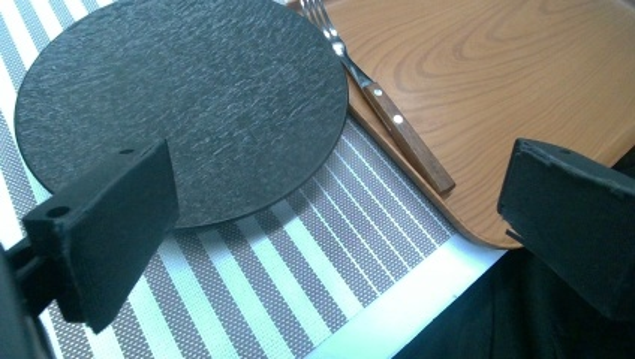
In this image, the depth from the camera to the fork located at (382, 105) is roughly 24.2 cm.
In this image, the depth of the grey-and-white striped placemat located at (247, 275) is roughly 18.2 cm.
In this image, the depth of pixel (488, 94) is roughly 27.0 cm.
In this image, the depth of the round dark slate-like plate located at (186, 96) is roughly 22.2 cm.
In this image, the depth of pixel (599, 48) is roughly 31.7 cm.
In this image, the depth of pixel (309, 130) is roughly 20.9 cm.
